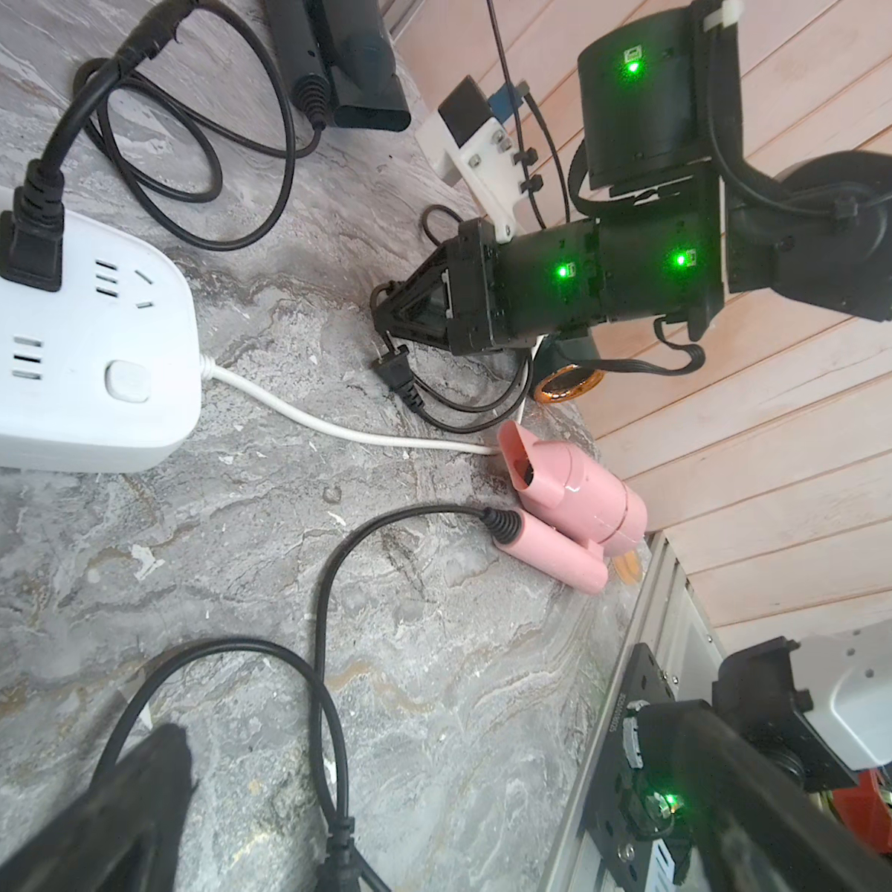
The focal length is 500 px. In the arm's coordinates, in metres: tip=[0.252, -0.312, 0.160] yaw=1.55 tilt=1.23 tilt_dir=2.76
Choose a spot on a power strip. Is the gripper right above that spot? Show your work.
Power strip: at (14, 376)
Where the gripper would land: (158, 783)
Gap right in the picture ≈ -0.090 m
Gap up in the picture ≈ 0.104 m
Picture right, in the arm's axes = (cos(yaw), sin(yaw)) = (cos(1.55), sin(1.55)) = (0.021, 1.000)
Picture up, in the arm's axes = (-sin(yaw), cos(yaw)) = (-1.000, 0.021)
Move = gap right × picture right + gap up × picture up = -0.090 × (0.021, 1.000) + 0.104 × (-1.000, 0.021) = (-0.106, -0.088) m
Target = tip + move = (0.252, -0.312) + (-0.106, -0.088) = (0.146, -0.400) m
Distance to move = √((-0.106)² + (-0.088)²) = 0.138 m
Lined up (within 0.02 m)? 0.138 ≥ 0.02, so no
